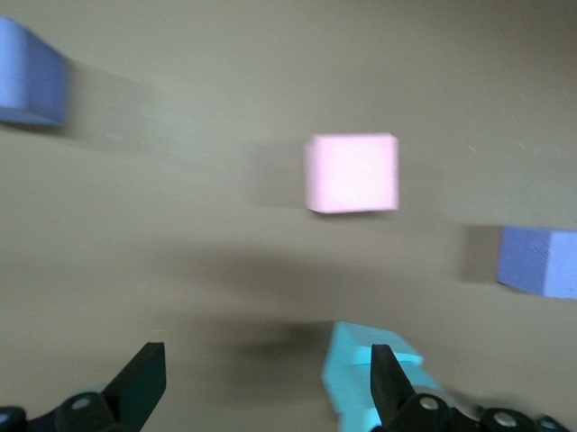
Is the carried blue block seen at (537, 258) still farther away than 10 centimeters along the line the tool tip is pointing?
yep
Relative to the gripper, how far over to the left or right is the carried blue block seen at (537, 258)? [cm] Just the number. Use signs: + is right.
23.1
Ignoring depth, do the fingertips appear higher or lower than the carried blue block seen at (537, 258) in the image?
lower
